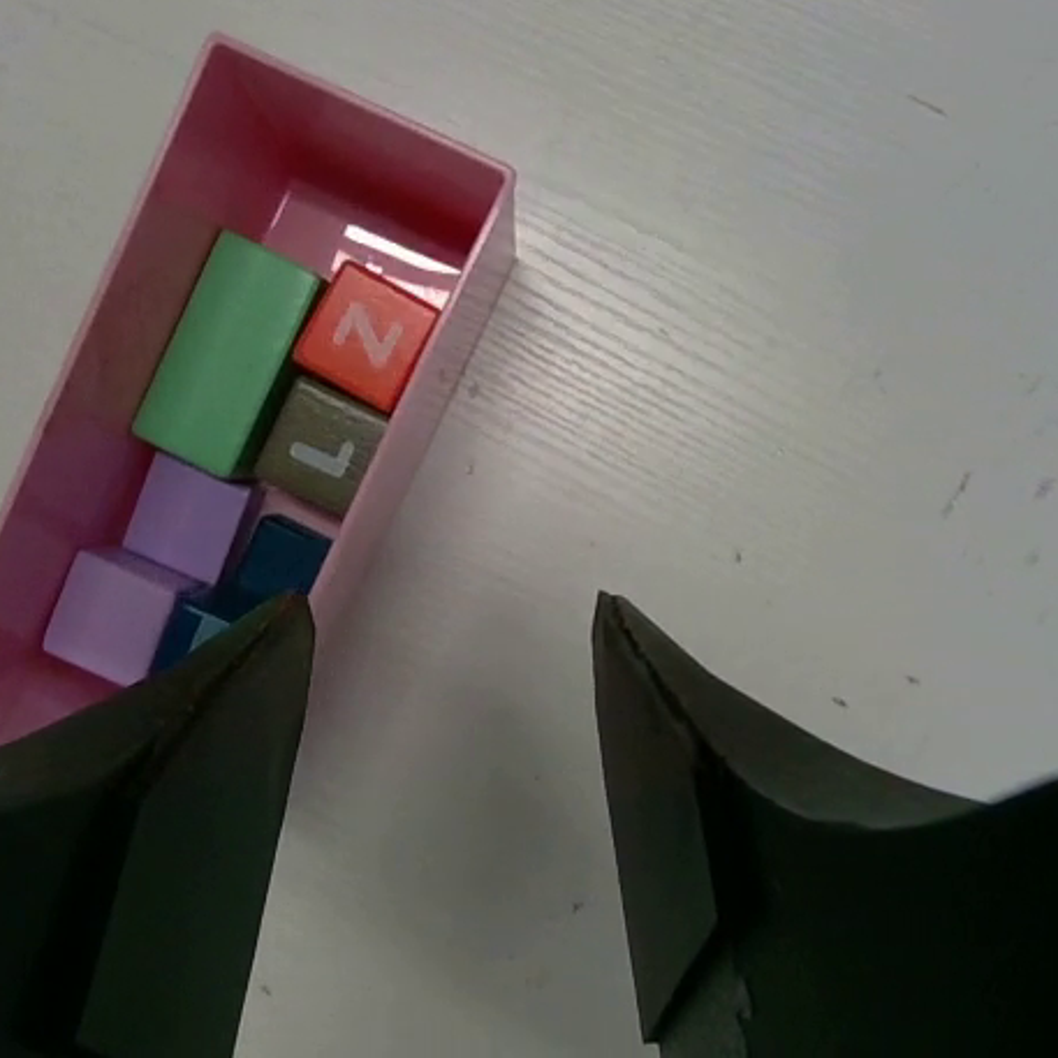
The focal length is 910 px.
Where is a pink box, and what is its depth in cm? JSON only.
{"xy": [274, 156], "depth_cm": 24.4}
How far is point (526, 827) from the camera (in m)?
0.270
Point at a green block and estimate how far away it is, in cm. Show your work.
Pixel: (214, 397)
Edge pixels: (184, 458), (276, 256)
Apparent size = √((276 − 184)² + (458 − 256)²) = 222 px
True size ≈ 5.7 cm
Distance from the camera = focal length × true size / apparent size = 910 × 5.7 / 222 = 23.4 cm
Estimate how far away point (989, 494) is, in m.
0.259
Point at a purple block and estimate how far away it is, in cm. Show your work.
Pixel: (114, 605)
Edge pixels: (91, 670), (141, 558)
Apparent size = √((141 − 91)² + (670 − 558)²) = 123 px
True size ≈ 3.2 cm
Distance from the camera = focal length × true size / apparent size = 910 × 3.2 / 123 = 23.7 cm
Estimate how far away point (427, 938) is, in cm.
27.3
